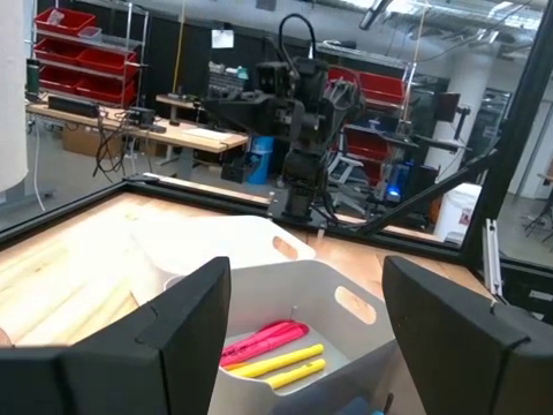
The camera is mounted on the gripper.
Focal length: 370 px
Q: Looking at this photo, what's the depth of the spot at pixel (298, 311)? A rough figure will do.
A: 43 cm
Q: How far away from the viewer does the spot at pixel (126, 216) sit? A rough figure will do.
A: 66 cm
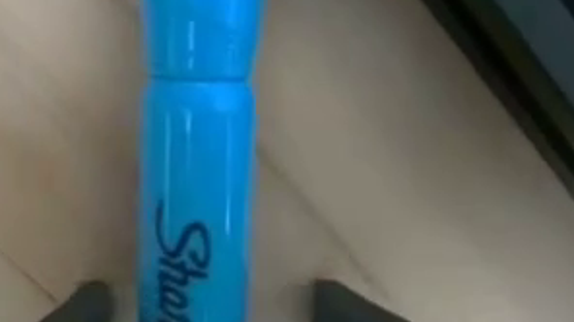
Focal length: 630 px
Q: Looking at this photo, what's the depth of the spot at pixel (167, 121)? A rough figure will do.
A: 8 cm
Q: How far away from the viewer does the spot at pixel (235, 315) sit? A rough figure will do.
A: 9 cm
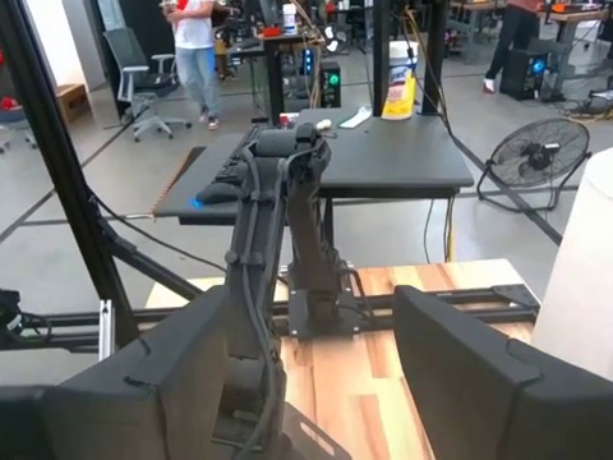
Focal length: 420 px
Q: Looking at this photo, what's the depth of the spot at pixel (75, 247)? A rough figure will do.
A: 255 cm
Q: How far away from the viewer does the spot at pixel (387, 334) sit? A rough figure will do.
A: 75 cm
